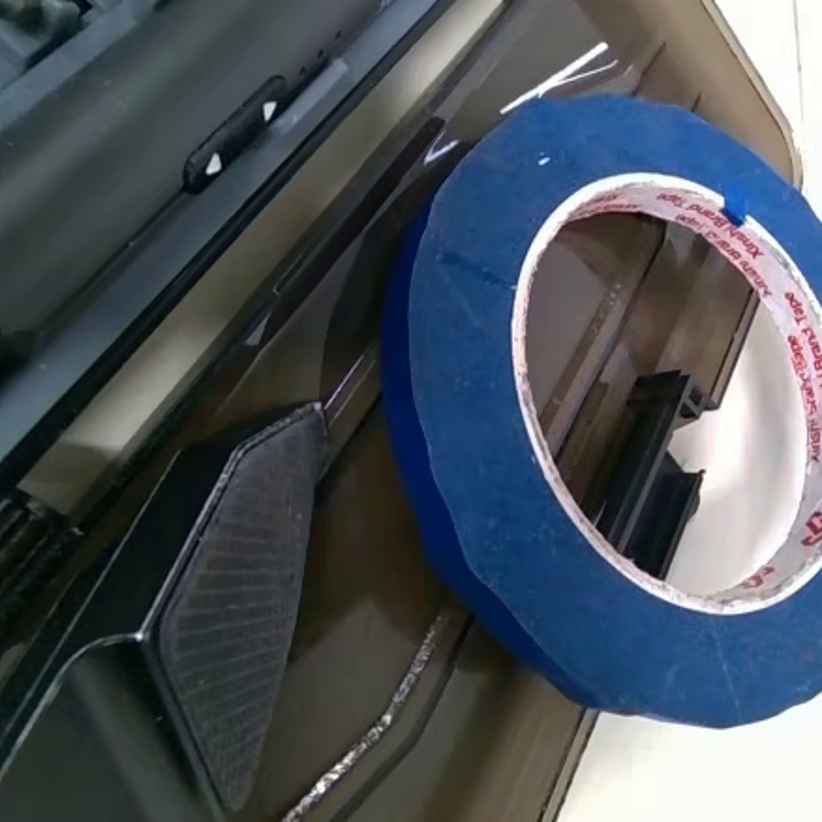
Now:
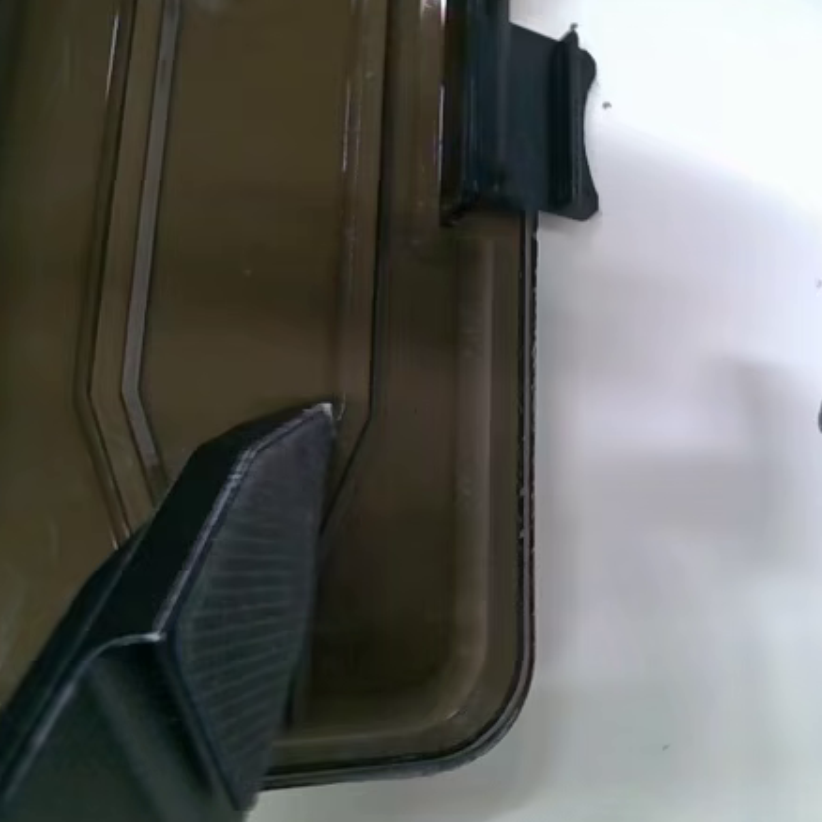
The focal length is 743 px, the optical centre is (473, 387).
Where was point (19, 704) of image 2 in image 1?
on the gripper
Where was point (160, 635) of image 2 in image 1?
on the gripper
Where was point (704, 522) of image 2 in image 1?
hidden
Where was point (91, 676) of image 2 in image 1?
on the gripper
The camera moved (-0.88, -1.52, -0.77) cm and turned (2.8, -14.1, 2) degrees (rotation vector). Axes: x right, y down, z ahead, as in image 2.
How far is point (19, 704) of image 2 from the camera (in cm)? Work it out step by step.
Match in image 1: it moves with the camera, so can't triangulate
Estimated depth ≈ 5.3 cm
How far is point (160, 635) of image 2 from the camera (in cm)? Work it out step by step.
Match in image 1: it moves with the camera, so can't triangulate
Estimated depth ≈ 5.7 cm
